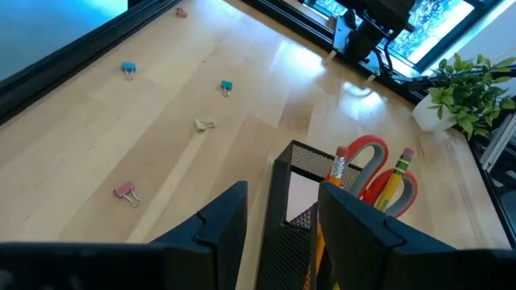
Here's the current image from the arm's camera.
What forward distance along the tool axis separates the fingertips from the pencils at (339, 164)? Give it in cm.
About 6.5 cm

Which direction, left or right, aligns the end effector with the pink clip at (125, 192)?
Left

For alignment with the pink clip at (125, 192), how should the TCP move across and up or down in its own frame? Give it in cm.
Left: 13.6 cm, down: 6.6 cm

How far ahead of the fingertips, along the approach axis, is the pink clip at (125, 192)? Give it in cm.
About 11.5 cm

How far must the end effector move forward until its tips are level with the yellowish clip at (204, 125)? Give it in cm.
About 21.8 cm

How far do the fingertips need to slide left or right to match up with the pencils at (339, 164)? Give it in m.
Right: 0.043 m

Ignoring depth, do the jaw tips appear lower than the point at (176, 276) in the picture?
No

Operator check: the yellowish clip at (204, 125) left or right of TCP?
Left

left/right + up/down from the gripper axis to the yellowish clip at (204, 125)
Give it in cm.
Left: 8.1 cm, down: 2.9 cm

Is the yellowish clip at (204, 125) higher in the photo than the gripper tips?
Yes

